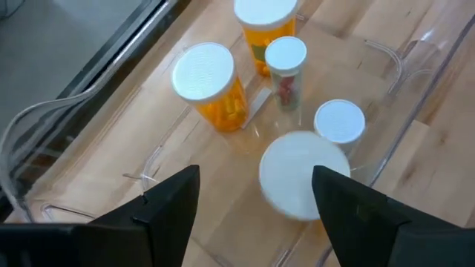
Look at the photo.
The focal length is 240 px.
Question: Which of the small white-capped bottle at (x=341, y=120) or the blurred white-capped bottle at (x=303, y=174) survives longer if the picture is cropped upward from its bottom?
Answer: The small white-capped bottle.

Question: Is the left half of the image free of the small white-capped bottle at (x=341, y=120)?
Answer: Yes.

